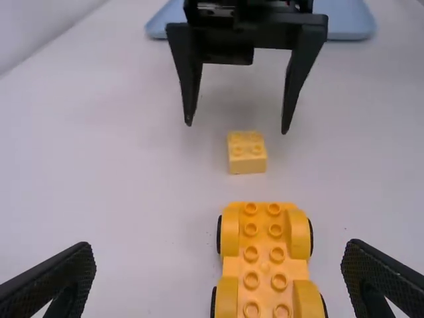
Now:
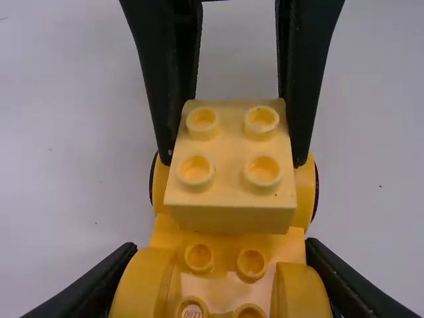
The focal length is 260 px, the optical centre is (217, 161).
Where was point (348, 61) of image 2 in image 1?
[339, 141]
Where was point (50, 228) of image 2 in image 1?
[151, 245]
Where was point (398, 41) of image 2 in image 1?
[377, 125]
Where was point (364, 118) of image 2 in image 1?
[346, 184]
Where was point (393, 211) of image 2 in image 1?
hidden
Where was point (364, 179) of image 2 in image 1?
[341, 225]
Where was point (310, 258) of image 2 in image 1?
on the gripper
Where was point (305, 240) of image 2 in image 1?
on the gripper
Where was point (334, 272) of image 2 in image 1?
on the gripper
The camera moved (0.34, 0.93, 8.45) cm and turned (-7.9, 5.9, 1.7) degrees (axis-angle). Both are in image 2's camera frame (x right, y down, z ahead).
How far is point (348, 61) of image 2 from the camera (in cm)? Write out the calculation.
In image 1: (339, 141)
Lens distortion: small
Corrected for the turn = (339, 141) rotated by (7.9, -5.9, -1.7) degrees = (309, 103)
Parallax in y = 103 − 61 = 42 px
Pixels from centre = 103 − 161 = -58 px
Depth = (focal length × move down − pixels from centre × move ahead) / parallax = (260 × 0.93 − (-58) × 8.45) / 42 = (241.8 − (-490.1)) / 42 = 731.9 / 42 = 17.4 cm
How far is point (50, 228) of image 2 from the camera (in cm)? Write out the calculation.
In image 1: (151, 245)
Lens distortion: small
Corrected for the turn = (151, 245) rotated by (7.9, -5.9, -1.7) degrees = (127, 211)
Parallax in x = 127 − 50 = 77 px
Pixels from centre = 127 − 217 = -90 px
Depth = (focal length × move right − pixels from centre × move ahead) / parallax = (260 × 0.34 − (-90) × 8.45) / 77 = (88.4 − (-760.5)) / 77 = 848.9 / 77 = 11.0 cm
